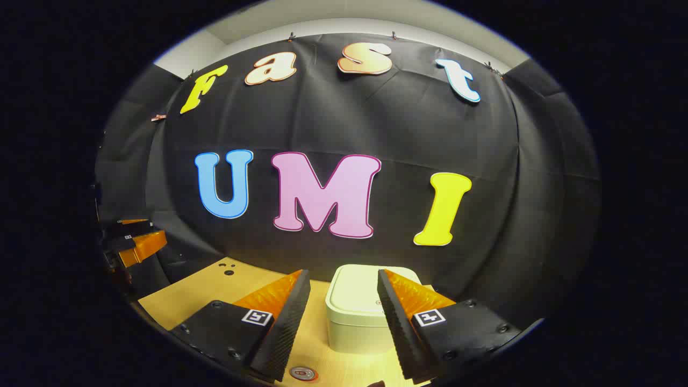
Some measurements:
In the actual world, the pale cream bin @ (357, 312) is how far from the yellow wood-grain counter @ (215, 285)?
68 cm.

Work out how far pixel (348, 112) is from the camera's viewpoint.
47 cm.

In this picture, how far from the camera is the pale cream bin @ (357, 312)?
24 cm.

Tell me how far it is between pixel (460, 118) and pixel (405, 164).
29 cm.

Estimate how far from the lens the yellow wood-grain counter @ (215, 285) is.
51 cm.

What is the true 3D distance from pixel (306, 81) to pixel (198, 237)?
98 cm.

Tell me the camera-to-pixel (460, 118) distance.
43 cm.

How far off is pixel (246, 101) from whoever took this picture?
47 cm.

